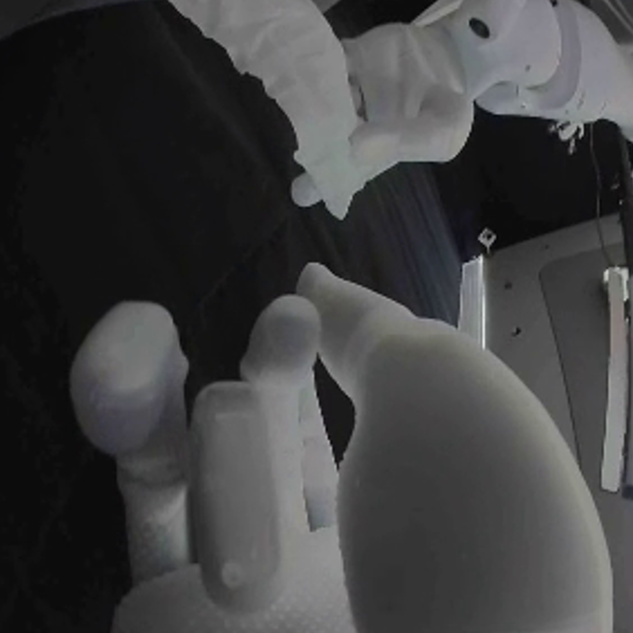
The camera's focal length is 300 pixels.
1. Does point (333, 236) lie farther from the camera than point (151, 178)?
yes
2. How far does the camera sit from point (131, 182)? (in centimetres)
53 centimeters
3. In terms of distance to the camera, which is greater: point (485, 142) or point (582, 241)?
point (485, 142)
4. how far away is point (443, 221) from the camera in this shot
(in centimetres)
258 centimeters
